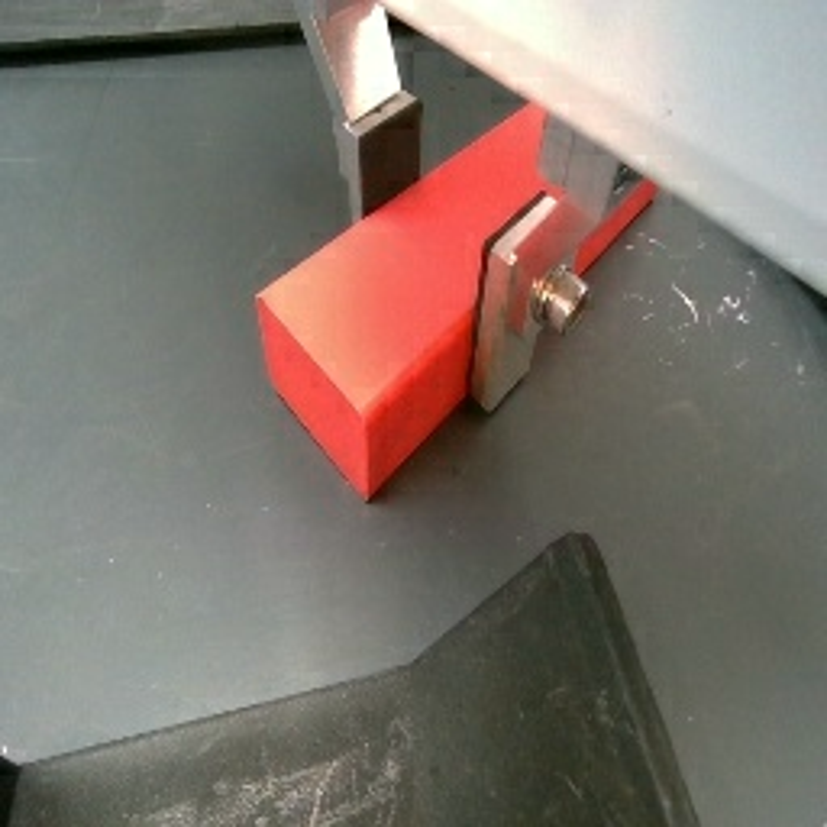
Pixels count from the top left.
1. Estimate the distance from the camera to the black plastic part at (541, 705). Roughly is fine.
76 millimeters
